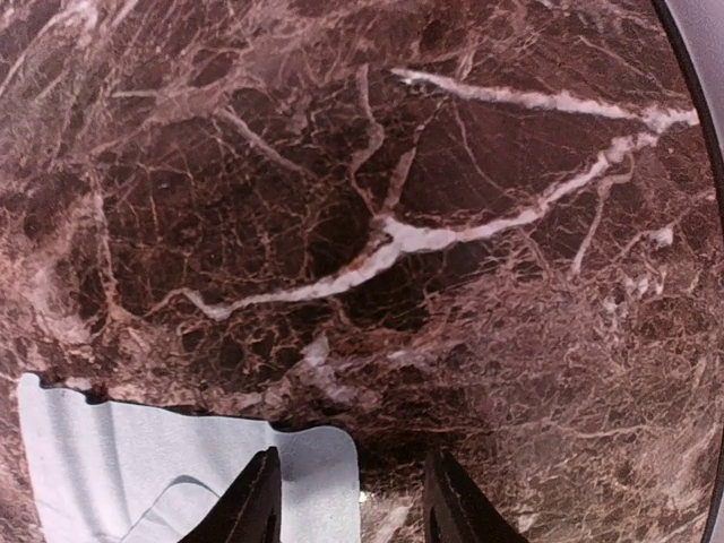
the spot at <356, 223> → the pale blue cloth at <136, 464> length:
10 cm
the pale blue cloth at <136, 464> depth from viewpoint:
10 cm
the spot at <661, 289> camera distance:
10 cm
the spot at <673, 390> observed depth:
10 cm
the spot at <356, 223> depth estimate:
10 cm
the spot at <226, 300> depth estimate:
10 cm
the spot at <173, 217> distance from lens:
10 cm
